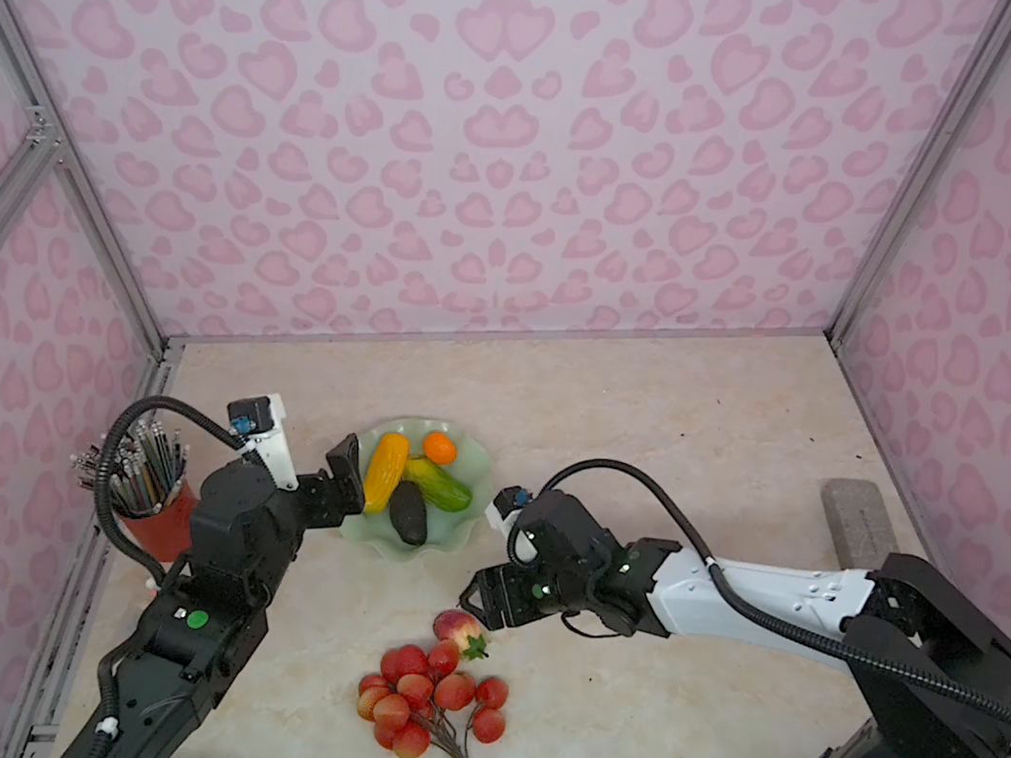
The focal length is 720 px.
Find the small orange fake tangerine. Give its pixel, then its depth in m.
(440, 448), 1.009 m
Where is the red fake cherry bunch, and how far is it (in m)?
(419, 700), 0.787 m
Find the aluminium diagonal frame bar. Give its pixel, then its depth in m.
(31, 159), 0.893 m
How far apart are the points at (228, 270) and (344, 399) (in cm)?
28.3
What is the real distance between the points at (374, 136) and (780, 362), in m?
0.76
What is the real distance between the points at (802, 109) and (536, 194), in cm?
37.3
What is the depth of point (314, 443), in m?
1.10
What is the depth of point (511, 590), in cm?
77.1
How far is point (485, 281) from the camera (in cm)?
118.4
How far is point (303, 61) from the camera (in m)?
0.92
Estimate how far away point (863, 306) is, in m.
1.21
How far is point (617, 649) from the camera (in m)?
0.89
